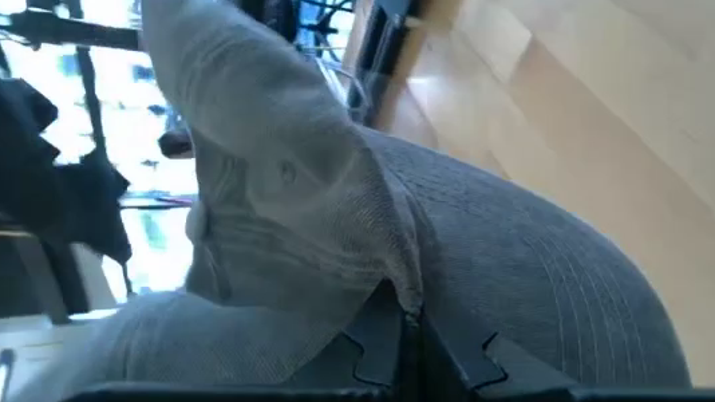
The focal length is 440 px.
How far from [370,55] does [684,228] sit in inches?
17.36

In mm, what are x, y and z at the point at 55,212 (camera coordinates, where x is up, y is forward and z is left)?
(-5, 186, 129)

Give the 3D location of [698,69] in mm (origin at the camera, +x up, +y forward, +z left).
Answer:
(69, 225, -179)

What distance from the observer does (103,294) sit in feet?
14.137

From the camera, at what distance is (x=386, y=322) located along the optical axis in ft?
0.252

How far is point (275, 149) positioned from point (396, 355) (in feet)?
0.261

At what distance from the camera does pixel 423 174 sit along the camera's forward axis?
13.0 cm

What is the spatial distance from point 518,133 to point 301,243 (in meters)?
0.277

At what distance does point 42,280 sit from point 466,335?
4981 mm

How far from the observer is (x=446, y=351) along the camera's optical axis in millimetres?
68

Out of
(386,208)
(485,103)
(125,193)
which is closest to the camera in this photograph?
(386,208)

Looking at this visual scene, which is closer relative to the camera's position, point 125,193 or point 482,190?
point 482,190

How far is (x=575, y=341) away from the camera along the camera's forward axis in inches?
4.21

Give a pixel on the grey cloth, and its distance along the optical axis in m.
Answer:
(335, 244), 0.116 m

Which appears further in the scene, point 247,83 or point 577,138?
point 577,138

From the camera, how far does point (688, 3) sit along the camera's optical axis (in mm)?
230

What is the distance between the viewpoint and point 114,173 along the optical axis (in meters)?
0.249

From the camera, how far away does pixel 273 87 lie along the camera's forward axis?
132mm
